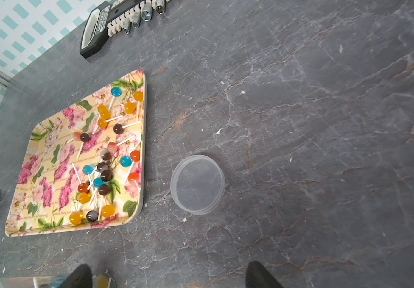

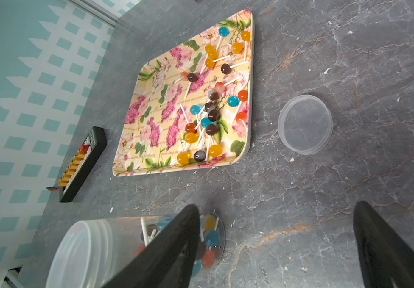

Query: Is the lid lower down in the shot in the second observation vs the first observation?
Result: no
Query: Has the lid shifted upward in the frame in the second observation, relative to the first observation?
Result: yes
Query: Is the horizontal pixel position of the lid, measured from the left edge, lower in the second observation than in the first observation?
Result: no
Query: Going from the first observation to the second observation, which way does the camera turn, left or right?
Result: left
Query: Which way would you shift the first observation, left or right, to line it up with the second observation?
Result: right
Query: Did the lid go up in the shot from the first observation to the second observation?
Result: yes
